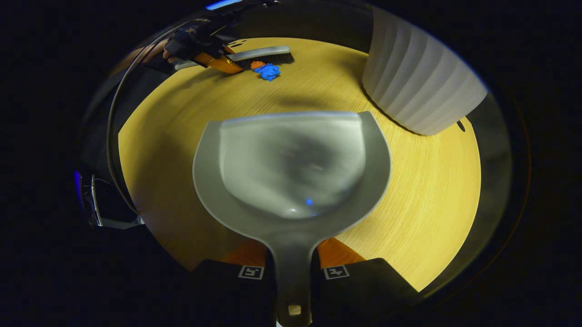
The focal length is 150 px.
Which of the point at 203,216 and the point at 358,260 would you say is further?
the point at 203,216

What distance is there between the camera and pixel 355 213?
0.367ft

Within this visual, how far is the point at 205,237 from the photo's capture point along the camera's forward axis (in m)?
0.136

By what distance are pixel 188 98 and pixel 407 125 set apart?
40.5cm

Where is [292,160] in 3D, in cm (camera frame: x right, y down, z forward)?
(0.1, -0.8, 15.4)

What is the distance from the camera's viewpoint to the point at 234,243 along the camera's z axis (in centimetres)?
13.3

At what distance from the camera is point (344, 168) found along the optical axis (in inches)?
5.78

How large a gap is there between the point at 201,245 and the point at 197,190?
0.309 feet

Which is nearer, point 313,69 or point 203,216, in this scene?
point 203,216

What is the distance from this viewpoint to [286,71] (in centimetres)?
21.4

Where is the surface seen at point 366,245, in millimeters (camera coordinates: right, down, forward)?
(80, 95, 120)

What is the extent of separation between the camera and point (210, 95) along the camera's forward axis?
212 mm

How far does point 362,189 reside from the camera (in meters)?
0.132

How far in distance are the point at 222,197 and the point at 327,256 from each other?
0.388 feet

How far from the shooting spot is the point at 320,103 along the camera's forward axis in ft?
0.597

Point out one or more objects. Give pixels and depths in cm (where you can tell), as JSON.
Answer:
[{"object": "pan", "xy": [291, 168], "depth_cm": 15.2}, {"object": "broom", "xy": [261, 53]}, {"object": "ribbed white bin", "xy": [420, 88]}, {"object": "blue ball", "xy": [269, 71], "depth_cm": 19.6}]

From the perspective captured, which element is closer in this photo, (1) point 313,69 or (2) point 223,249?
(2) point 223,249
